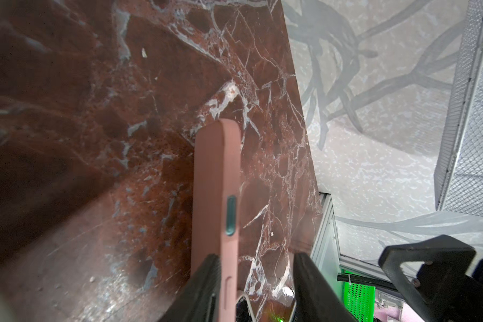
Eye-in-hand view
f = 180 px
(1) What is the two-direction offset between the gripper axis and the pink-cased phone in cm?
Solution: 2.1 to the left / 5.2 up
